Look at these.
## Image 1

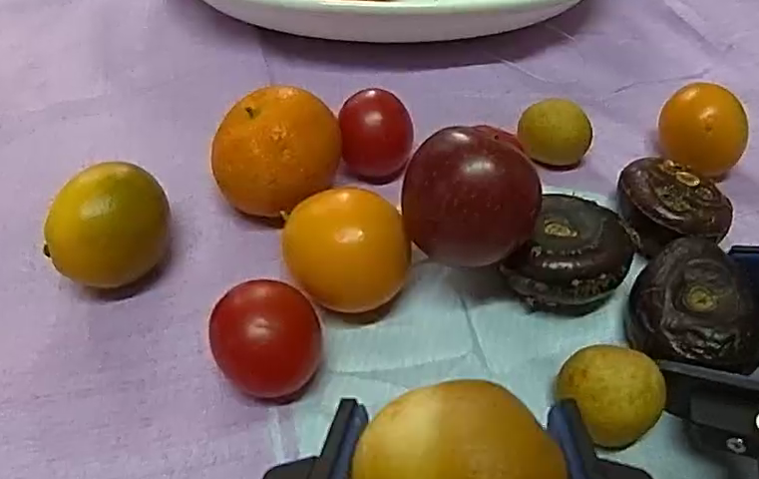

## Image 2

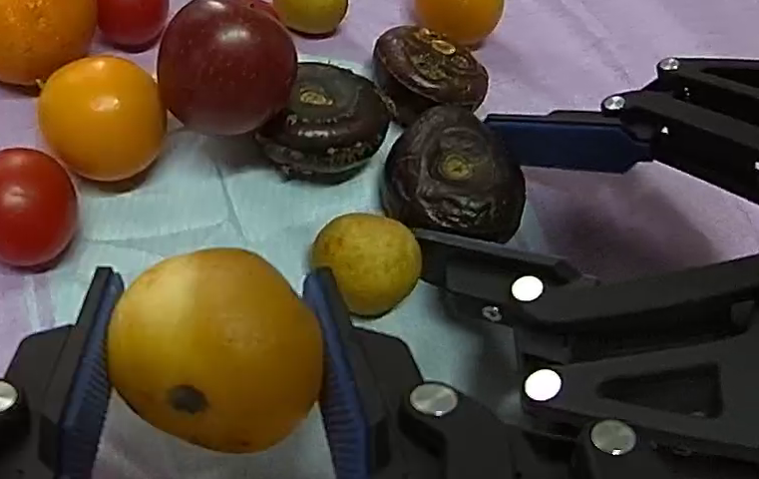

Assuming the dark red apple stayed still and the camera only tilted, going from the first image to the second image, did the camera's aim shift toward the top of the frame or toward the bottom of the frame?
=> toward the bottom of the frame
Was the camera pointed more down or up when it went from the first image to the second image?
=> down
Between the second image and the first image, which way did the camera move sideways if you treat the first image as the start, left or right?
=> right
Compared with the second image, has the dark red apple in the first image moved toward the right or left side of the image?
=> right
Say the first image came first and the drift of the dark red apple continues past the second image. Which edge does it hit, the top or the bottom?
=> the top
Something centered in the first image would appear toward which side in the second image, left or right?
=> left
